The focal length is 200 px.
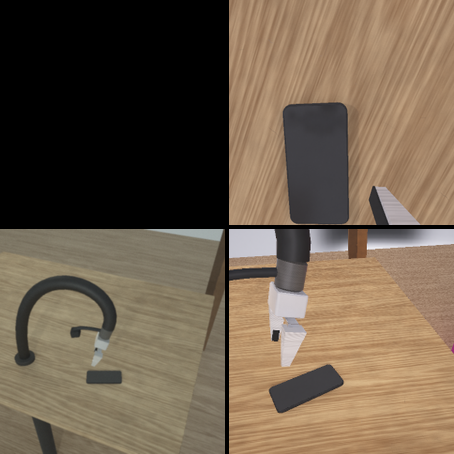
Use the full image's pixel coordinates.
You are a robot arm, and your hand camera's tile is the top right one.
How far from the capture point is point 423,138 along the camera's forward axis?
0.817ft

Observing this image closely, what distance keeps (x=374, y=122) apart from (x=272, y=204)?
16.6 centimetres

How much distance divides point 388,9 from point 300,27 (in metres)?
0.093

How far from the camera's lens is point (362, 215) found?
0.855 ft

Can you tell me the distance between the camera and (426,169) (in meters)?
0.256

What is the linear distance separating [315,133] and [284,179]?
74 mm

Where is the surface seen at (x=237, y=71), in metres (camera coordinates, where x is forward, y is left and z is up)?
(0.215, 0.119, 0.047)

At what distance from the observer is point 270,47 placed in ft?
0.704

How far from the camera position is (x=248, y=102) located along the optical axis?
0.223 m

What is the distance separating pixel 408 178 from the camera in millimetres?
257

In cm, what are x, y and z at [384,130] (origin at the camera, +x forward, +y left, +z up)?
(24.4, -4.9, -2.1)

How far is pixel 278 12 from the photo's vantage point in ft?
0.687

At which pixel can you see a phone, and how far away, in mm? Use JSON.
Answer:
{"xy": [317, 162], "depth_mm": 235}

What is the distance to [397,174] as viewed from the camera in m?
0.255

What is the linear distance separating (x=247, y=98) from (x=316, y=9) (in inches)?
4.90
